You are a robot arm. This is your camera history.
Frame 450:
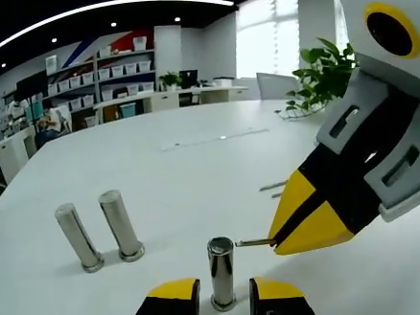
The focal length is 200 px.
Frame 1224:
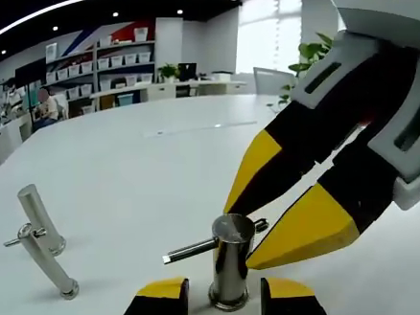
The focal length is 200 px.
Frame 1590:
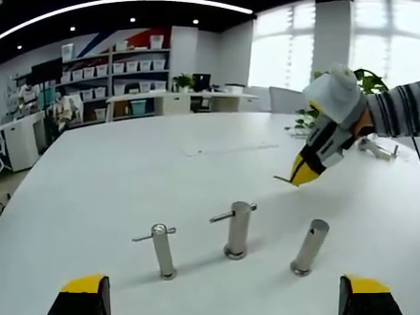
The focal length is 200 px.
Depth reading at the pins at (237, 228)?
The distance between the lens and the pins at (237, 228) is 190mm.
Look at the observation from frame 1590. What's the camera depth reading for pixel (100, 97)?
From the lens, pixel (100, 97) is about 4329mm away.
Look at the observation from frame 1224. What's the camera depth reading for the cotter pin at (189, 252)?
The cotter pin at (189, 252) lies at roughly 79mm from the camera.
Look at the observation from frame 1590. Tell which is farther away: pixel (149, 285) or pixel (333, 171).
Of pixel (149, 285) and pixel (333, 171), the more remote from the camera is pixel (333, 171).
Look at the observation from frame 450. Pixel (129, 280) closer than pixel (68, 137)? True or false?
True
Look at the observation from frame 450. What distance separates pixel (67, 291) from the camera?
The z-distance from the camera to pixel (67, 291) is 117mm.
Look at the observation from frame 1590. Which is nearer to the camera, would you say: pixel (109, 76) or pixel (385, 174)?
Measured from the camera, the closer of pixel (109, 76) and pixel (385, 174) is pixel (385, 174).
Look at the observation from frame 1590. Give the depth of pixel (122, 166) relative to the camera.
From the look of it, pixel (122, 166) is 424mm from the camera.
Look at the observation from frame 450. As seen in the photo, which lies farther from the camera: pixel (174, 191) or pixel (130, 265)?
Depth comparison of pixel (174, 191) and pixel (130, 265): the farther is pixel (174, 191).
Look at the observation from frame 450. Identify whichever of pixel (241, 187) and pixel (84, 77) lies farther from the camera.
Comparing pixel (84, 77) and pixel (241, 187), the more distant object is pixel (84, 77).
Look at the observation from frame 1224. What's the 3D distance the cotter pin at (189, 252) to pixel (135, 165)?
The segment joining the cotter pin at (189, 252) and pixel (135, 165) has a length of 235mm.
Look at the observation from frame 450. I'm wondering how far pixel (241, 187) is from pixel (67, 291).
Taking depth into account, pixel (67, 291) and pixel (241, 187) are 241mm apart.
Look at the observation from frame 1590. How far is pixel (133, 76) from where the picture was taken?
The camera is separated from pixel (133, 76) by 4538mm.
